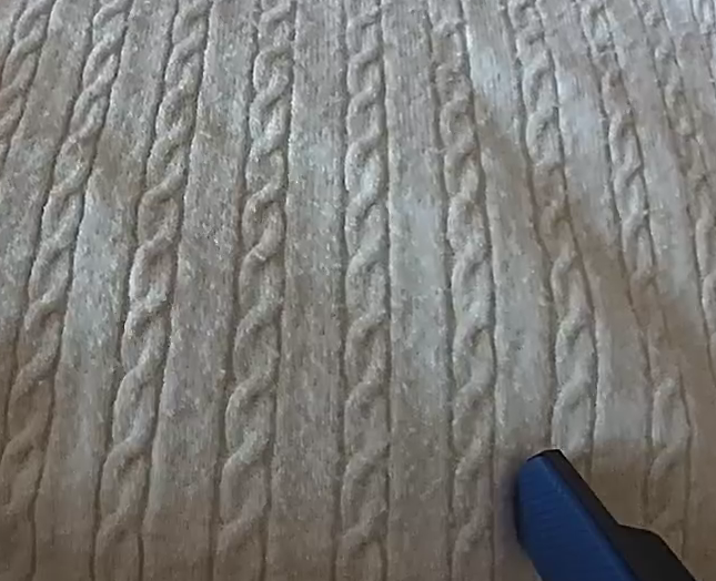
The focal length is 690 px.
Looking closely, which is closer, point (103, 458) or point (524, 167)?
point (103, 458)

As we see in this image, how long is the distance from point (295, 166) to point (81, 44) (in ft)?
0.200

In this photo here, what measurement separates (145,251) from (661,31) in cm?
14.3

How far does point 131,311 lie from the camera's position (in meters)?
0.120

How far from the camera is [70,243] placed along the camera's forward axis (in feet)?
0.408

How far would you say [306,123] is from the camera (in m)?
0.139

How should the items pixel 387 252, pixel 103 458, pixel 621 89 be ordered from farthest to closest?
pixel 621 89, pixel 387 252, pixel 103 458

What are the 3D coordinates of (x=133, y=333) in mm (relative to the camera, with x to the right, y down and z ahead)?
(-40, 8, 118)

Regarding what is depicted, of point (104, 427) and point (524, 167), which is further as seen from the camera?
point (524, 167)

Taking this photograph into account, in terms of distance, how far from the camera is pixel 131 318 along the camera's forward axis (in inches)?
4.68

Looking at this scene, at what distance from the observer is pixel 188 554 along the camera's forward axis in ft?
0.344

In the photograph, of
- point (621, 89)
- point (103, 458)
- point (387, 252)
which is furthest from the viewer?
point (621, 89)

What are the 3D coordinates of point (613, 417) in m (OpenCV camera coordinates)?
(0.049, 0.024, 0.123)

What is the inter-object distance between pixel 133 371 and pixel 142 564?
0.034m

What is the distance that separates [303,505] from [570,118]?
3.91 inches

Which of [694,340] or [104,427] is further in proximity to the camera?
[694,340]

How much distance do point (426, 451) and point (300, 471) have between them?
0.073ft

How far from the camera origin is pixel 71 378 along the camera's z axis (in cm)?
11.3

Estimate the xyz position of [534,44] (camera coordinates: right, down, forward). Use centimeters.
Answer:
(4.4, -5.8, 15.4)

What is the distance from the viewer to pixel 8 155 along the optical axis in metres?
0.130

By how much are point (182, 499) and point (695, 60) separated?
0.161 m

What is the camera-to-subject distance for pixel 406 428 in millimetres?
118

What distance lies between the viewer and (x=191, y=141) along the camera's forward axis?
0.447ft
